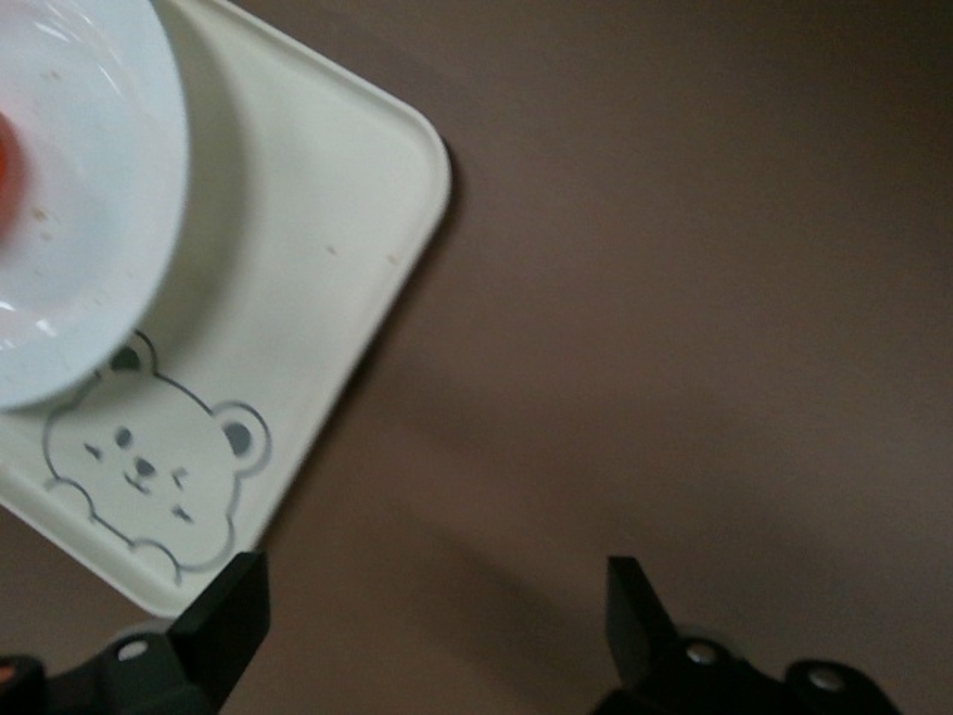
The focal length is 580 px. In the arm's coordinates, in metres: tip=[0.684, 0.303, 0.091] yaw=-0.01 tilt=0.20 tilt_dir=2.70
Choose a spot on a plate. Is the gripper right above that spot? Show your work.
Plate: at (94, 127)
Where the gripper would land: (492, 487)
Error right in the image ≈ -0.190 m
Error up in the image ≈ 0.170 m
Image right, in the arm's axes = (cos(yaw), sin(yaw)) = (cos(-0.01), sin(-0.01)) = (1.000, -0.010)
Image up, in the arm's axes = (-sin(yaw), cos(yaw)) = (0.010, 1.000)
Move = error right · image right + error up · image up = -0.190 · (1.000, -0.010) + 0.170 · (0.010, 1.000) = (-0.188, 0.172) m
Target = tip + move = (0.684, 0.303) + (-0.188, 0.172) = (0.496, 0.475) m
Length of the move = √((-0.188)² + 0.172²) = 0.255 m
Lined up (within 0.02 m)? 0.255 ≥ 0.02, so no
